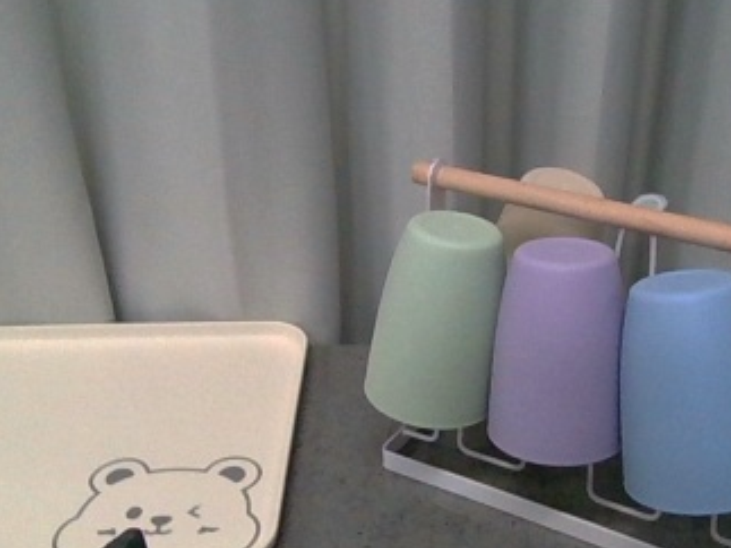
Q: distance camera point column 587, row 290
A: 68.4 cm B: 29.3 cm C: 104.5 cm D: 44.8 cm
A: D
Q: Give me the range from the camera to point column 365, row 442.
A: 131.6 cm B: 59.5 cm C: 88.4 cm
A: B
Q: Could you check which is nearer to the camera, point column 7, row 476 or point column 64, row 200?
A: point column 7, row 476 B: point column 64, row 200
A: A
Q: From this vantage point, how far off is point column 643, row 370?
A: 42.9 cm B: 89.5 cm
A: A
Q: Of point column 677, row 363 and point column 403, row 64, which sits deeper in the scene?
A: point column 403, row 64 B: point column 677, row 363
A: A
